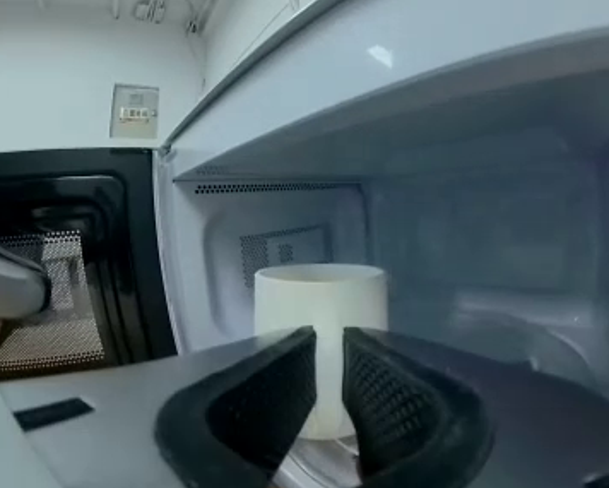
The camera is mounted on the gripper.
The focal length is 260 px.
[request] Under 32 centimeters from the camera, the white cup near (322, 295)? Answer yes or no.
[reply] yes
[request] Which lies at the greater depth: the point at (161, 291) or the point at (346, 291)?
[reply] the point at (161, 291)
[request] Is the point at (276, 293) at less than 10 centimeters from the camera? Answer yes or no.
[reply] no
